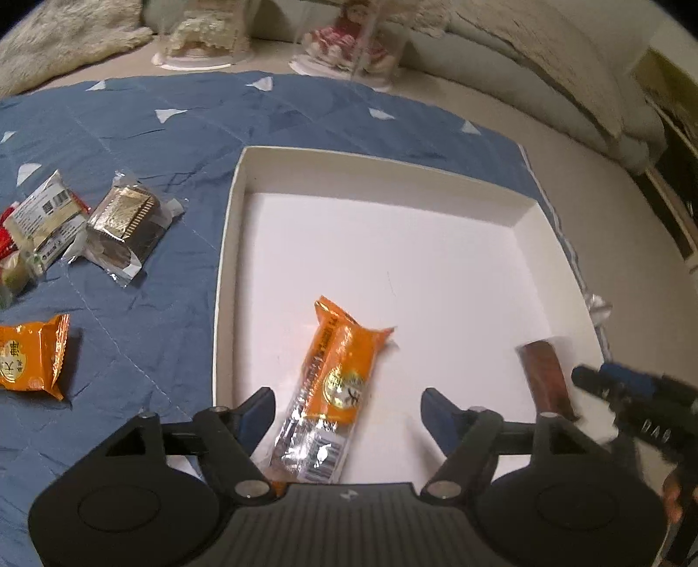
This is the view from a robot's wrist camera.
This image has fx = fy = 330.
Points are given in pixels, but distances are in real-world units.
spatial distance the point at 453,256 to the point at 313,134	205 mm
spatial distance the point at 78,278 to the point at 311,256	200 mm
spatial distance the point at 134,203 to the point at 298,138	191 mm
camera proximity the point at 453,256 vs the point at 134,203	The point at 134,203
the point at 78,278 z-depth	195 mm
